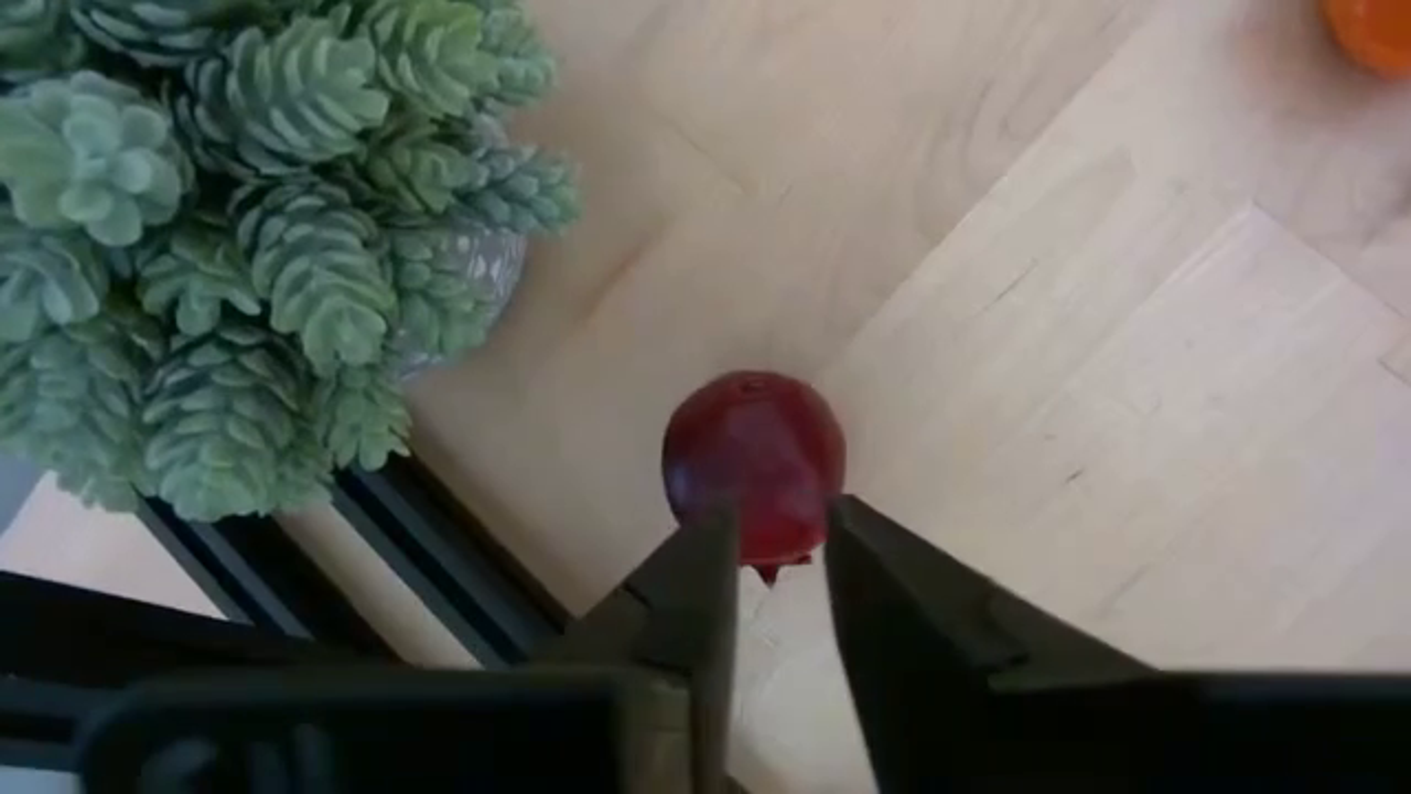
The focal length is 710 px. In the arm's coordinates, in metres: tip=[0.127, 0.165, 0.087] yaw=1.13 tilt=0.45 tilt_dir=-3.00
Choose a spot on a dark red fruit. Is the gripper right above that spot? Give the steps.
Dark red fruit: pixel (752, 448)
Spot straight below the gripper: (817, 486)
Error right in the image ~ -0.014 m
Error up in the image ~ 0.009 m
Image right, in the arm's axes = (cos(yaw), sin(yaw)) = (cos(1.13), sin(1.13)) = (0.427, 0.904)
Image up, in the arm's axes = (-sin(yaw), cos(yaw)) = (-0.904, 0.427)
Move = error right * image right + error up * image up = -0.014 * (0.427, 0.904) + 0.009 * (-0.904, 0.427) = (-0.014, -0.009) m
Goal = tip + move = (0.127, 0.165) + (-0.014, -0.009) = (0.113, 0.156) m
Length of the move = sqrt((-0.014)**2 + (-0.009)**2) = 0.017 m
Lined up (within 0.02 m)? 0.017 < 0.02, so yes
